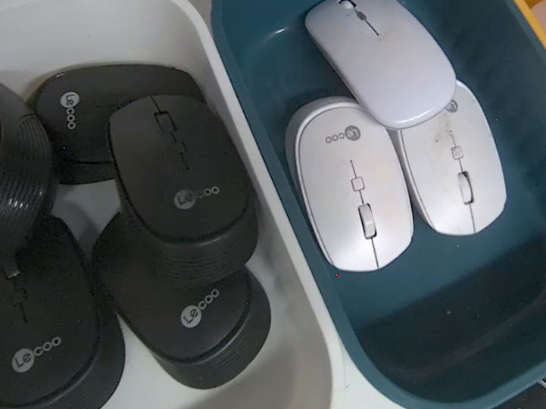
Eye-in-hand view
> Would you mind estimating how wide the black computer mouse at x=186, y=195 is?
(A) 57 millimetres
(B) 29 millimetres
A
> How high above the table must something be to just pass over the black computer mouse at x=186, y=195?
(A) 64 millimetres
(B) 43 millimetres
A
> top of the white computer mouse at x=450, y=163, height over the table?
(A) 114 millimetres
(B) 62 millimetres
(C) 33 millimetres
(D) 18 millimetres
C
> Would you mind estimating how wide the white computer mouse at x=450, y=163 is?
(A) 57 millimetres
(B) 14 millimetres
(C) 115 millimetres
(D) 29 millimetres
A
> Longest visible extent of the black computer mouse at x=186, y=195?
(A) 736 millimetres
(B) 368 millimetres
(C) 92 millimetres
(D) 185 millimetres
C
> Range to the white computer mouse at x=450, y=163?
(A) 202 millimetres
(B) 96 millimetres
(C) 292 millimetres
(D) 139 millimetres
C
